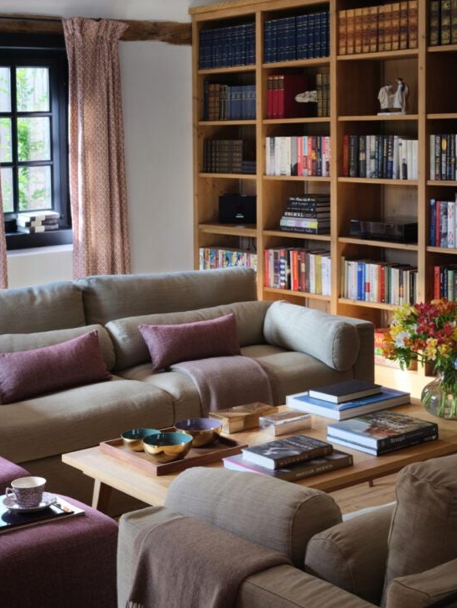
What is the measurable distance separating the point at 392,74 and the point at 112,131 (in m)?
1.76

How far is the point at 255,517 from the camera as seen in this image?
223 centimetres

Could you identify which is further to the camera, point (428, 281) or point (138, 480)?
point (428, 281)

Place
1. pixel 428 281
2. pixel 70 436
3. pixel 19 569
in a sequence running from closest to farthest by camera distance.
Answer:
1. pixel 19 569
2. pixel 70 436
3. pixel 428 281

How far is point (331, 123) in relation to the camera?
6.00 metres

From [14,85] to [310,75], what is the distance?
1839 mm

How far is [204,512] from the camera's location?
2.36m

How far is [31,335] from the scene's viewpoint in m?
4.62

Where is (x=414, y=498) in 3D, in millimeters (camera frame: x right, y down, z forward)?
(340, 355, 1928)

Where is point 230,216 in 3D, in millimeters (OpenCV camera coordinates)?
(11, -583, 6997)

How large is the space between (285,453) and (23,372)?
1437 mm

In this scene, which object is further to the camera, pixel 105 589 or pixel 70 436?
pixel 70 436

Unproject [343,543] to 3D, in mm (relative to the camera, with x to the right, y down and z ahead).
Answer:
(227, 471, 2085)

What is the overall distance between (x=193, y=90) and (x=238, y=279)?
2.04 metres

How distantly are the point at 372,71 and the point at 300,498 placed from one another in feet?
14.3

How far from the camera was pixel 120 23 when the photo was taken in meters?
6.46

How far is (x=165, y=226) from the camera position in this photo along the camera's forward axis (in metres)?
6.99

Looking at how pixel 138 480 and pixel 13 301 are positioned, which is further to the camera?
pixel 13 301

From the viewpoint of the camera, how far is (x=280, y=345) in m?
5.22

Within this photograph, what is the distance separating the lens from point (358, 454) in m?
3.49

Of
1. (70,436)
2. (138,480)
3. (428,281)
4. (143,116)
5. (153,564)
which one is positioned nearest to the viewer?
(153,564)

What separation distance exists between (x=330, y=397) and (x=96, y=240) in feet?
9.99

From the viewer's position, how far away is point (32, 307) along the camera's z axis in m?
4.75
